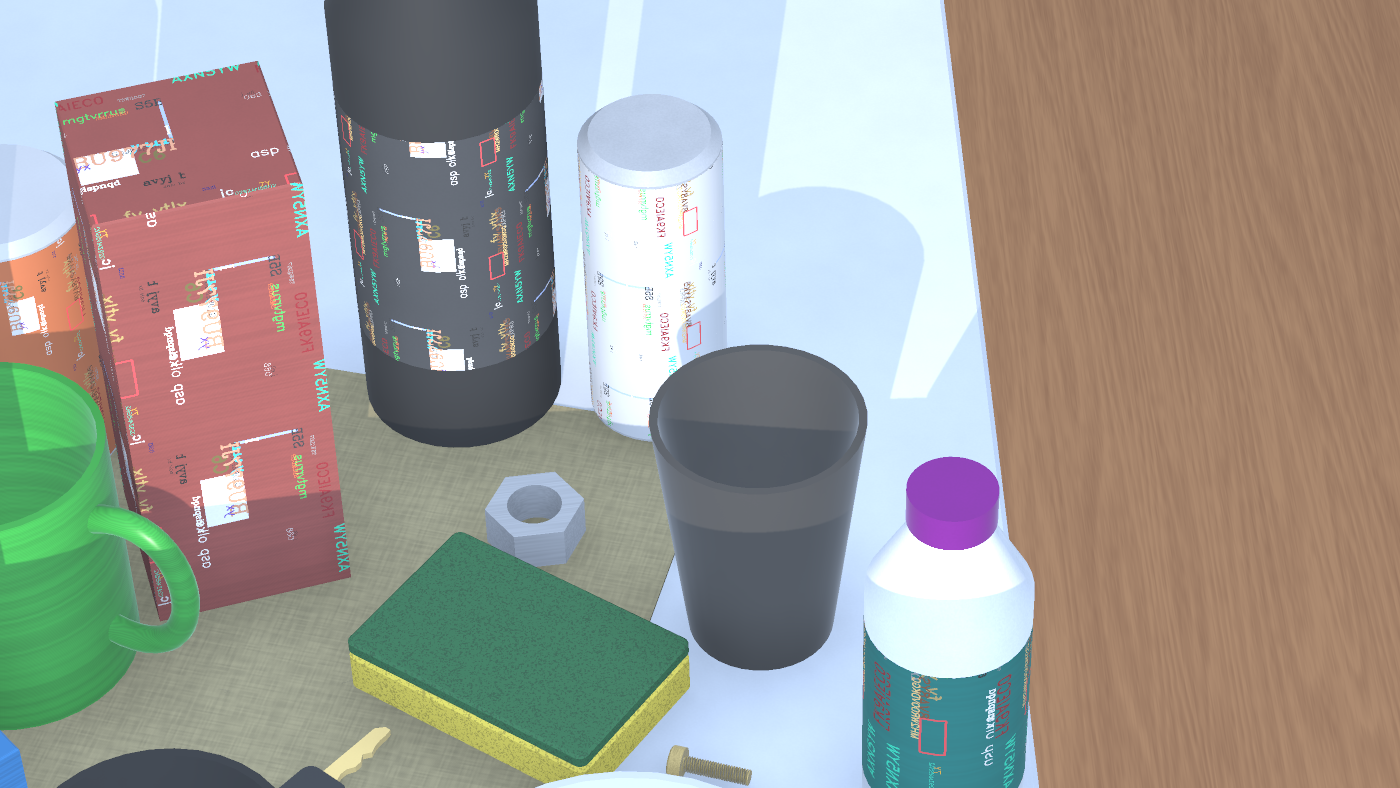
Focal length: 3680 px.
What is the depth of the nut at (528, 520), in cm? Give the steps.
Real size ≈ 3.7 cm
Endpoints: (486, 524), (584, 515)
Size in pixels = √((584 - 486)² + (524 - 515)²) = 98 px
Distance from the camera = focal length · real size / size in pixels = 3680 · 3.7 / 98 = 138.9 cm
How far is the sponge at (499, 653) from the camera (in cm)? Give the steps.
Real size ≈ 10.7 cm
Endpoints: (389, 598), (651, 729)
Size in pixels = √((651 - 389)² + (729 - 598)²) = 293 px
Distance from the camera = focal length · real size / size in pixels = 3680 · 10.7 / 293 = 134.4 cm
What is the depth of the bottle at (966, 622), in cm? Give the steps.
Real size ≈ 5.5 cm
Endpoints: (864, 621), (1032, 624)
Size in pixels = √((1032 - 864)² + (624 - 621)²) = 168 px
Distance from the camera = focal length · real size / size in pixels = 3680 · 5.5 / 168 = 120.5 cm
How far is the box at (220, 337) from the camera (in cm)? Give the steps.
Real size ≈ 8.1 cm
Endpoints: (100, 359), (319, 320)
Size in pixels = √((319 - 100)² + (359 - 320)²) = 222 px
Distance from the camera = focal length · real size / size in pixels = 3680 · 8.1 / 222 = 134.3 cm
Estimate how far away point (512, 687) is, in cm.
128.6
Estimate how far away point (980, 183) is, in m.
2.773
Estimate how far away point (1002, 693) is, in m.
1.215
